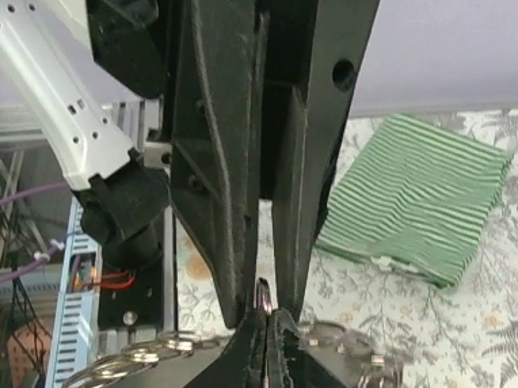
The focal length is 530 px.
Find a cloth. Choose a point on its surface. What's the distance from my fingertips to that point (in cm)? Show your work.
Where the fingertips would meet: pixel (269, 318), depth ~ 14.9 cm
Cloth: pixel (419, 191), depth ~ 69.3 cm
Ahead = object depth - fingertip depth = 69.3 - 14.9 = 54.4 cm
Right of the fingertips ~ 19.3 cm
Down from the fingertips ~ -9.6 cm
Distance = sqrt(ahead**2 + right**2 + down**2) = sqrt(54.4**2 + 19.3**2 + (-9.6)**2) = 58.5 cm
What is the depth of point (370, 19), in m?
0.168
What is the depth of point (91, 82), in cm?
77.8
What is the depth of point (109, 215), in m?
0.506
